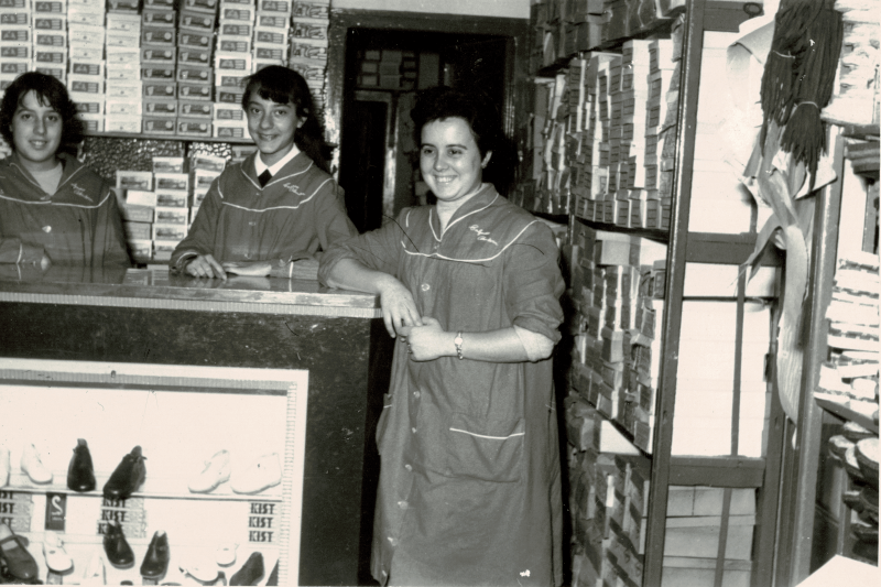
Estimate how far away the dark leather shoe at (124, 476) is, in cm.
243.4
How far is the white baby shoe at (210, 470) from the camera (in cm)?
244.5
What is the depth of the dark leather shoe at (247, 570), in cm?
245.9
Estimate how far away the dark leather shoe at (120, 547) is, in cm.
243.0
